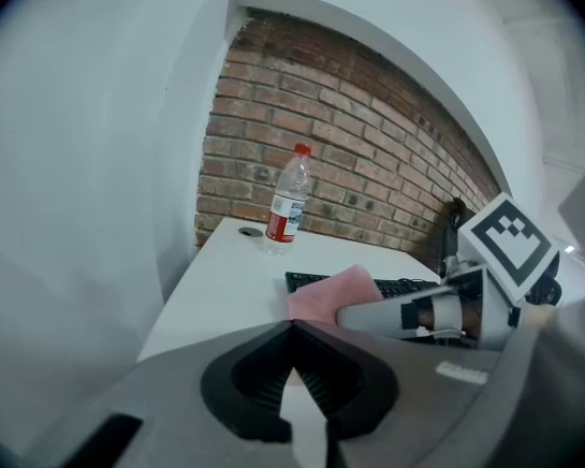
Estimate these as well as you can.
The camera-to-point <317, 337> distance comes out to eight centimetres.
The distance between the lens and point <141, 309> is twenty-five centimetres.
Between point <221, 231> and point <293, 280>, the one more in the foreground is point <293, 280>.
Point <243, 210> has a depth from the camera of fifty centimetres.
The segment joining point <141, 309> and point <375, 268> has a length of fifty-nine centimetres.
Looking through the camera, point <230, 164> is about forty-five centimetres away.
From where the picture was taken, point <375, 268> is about forty-two centimetres away.
